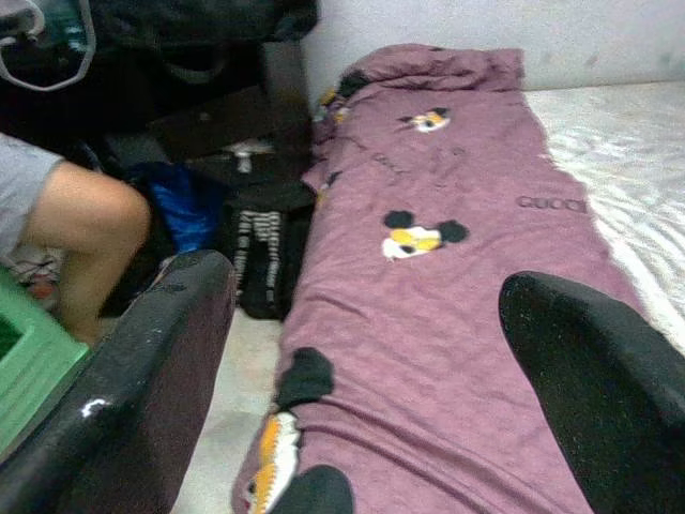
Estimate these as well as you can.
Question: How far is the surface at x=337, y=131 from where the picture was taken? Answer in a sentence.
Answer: Seen from the camera, the surface at x=337, y=131 lies at a depth of 117.9 cm.

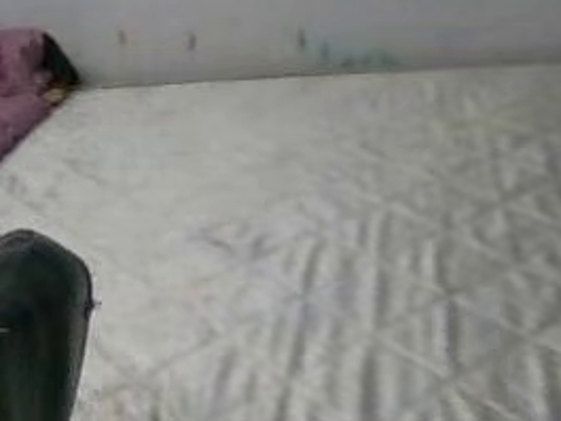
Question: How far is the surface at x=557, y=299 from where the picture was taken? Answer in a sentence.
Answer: Seen from the camera, the surface at x=557, y=299 lies at a depth of 79.2 cm.

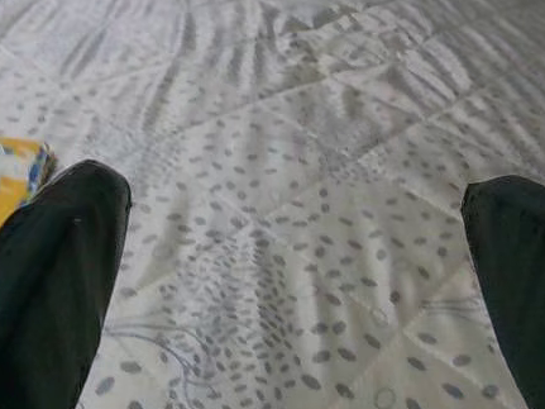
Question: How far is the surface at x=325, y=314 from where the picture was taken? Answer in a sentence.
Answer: Seen from the camera, the surface at x=325, y=314 lies at a depth of 25.5 cm.

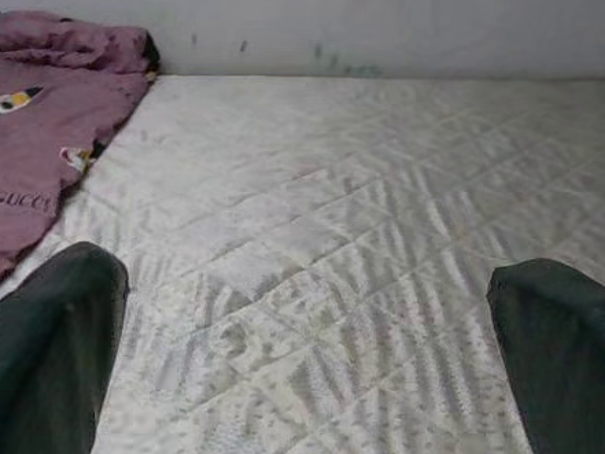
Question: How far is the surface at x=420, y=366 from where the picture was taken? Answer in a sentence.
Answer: Seen from the camera, the surface at x=420, y=366 lies at a depth of 60.0 cm.

